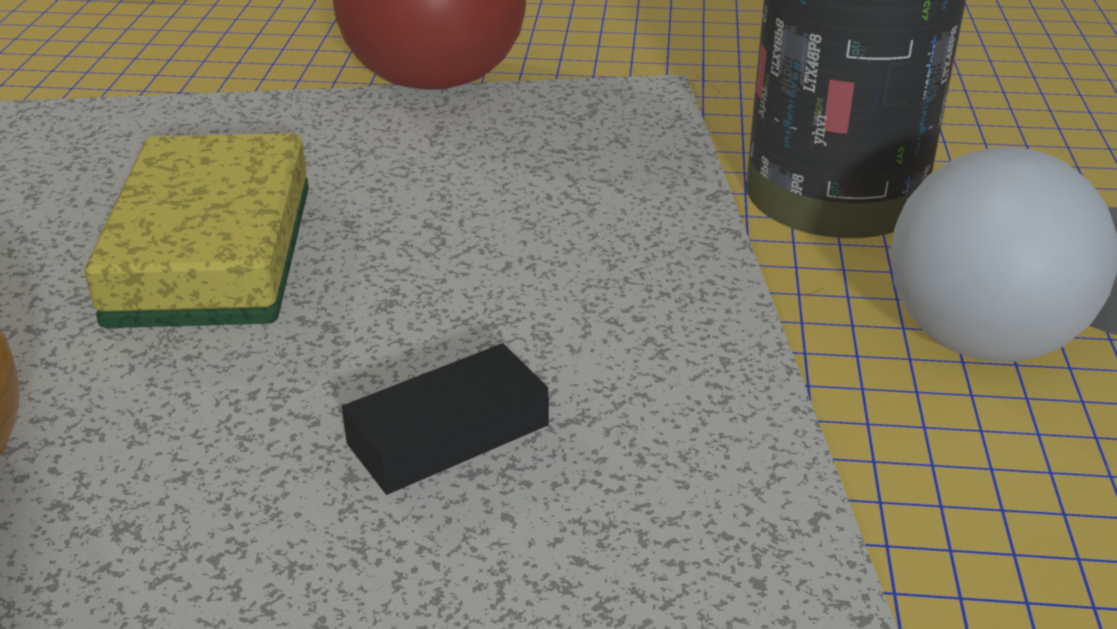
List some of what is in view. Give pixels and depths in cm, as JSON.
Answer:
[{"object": "ball", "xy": [1004, 254], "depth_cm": 35.8}, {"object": "sponge", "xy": [201, 232], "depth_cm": 41.5}]

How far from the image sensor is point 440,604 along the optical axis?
0.32 meters

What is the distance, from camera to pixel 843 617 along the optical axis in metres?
0.31

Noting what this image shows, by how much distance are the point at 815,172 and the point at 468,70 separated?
16.3 cm

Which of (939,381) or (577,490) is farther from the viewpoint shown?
(939,381)

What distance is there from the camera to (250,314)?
1.349 feet

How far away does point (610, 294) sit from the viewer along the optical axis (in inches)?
16.86

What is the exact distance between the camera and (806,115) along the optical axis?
43.8 cm

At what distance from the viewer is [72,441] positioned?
36.8 centimetres

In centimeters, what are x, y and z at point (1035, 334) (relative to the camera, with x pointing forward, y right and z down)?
(36.8, 14.0, 0.6)

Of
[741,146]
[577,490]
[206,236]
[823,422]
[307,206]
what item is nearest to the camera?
[577,490]

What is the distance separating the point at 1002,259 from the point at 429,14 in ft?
0.84

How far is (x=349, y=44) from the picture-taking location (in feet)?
1.76

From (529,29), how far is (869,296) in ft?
0.85

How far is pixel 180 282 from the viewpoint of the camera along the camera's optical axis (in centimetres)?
40.3

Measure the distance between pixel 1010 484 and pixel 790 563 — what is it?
0.07 metres

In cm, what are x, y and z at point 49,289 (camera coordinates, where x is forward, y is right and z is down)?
(43.2, -17.6, -0.9)

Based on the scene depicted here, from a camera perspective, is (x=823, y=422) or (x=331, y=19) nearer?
(x=823, y=422)
